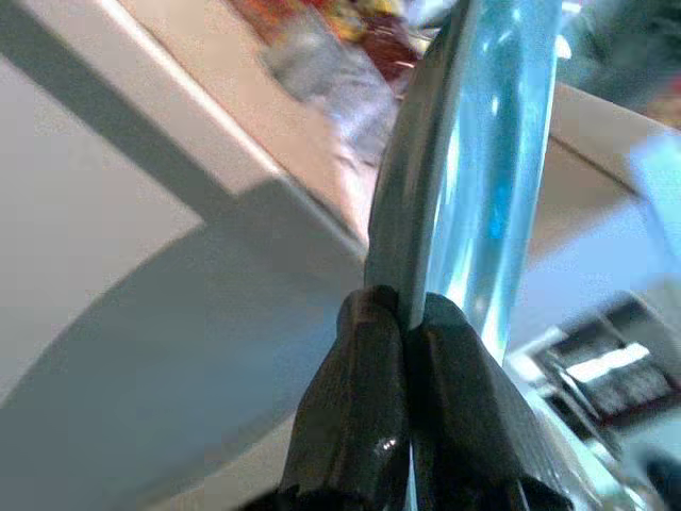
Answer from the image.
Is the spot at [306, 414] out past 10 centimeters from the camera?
No
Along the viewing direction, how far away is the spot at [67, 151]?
29.6 centimeters
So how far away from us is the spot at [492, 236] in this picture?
21.2 centimeters
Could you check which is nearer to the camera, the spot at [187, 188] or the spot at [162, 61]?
The spot at [162, 61]
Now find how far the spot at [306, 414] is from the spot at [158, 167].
29.1 centimeters
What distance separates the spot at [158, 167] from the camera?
31.2 centimeters
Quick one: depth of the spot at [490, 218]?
21.1 centimeters
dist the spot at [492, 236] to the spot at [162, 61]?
22.4 centimeters
